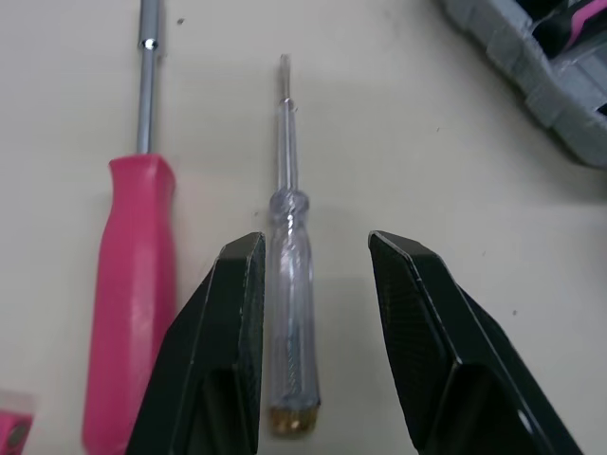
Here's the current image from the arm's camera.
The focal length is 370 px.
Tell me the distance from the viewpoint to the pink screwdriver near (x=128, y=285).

10.0 cm

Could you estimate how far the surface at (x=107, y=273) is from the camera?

10.1 cm

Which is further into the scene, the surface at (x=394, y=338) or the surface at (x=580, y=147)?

the surface at (x=580, y=147)

